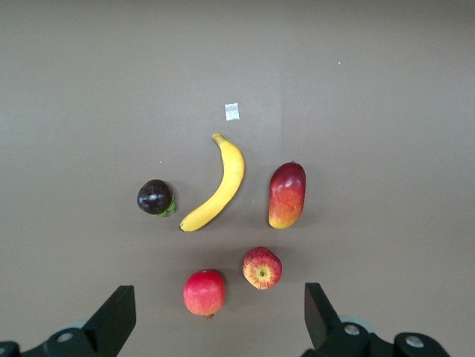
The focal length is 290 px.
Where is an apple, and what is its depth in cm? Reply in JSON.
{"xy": [261, 267], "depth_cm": 49.8}
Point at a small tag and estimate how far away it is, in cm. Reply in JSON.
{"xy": [231, 109], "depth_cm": 53.3}
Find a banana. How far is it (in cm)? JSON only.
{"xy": [203, 213], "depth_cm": 52.0}
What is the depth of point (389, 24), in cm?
51.6
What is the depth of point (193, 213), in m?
0.525
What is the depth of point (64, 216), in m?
0.556
